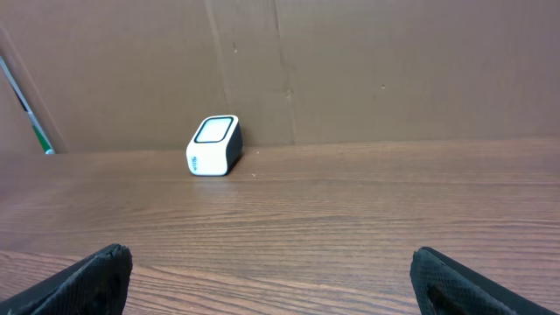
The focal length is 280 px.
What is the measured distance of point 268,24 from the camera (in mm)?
559

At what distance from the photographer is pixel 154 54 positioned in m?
0.660

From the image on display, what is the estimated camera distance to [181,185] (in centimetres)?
55.7

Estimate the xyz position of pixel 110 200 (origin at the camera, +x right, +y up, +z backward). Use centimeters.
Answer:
(-32.3, -8.6, -54.6)

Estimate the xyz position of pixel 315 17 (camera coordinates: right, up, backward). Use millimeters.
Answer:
(71, 261, -529)

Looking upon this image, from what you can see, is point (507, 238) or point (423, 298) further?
point (507, 238)

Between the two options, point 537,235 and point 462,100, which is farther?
point 462,100

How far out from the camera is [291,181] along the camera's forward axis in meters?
0.508

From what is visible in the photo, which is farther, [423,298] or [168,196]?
[168,196]

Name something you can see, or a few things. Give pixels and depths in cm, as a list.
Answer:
- scanner [214,143]: 56.3 cm
- brown cardboard wall [395,71]: 53.1 cm

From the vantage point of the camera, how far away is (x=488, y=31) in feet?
1.528

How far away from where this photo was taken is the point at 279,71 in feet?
1.947

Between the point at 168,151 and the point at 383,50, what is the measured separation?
56.1cm

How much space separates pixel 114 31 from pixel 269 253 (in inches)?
25.14

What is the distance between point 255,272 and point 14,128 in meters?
0.989

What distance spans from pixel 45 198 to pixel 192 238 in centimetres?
42.9

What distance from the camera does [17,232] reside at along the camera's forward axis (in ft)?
1.625

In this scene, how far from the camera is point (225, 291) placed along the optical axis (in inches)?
12.35
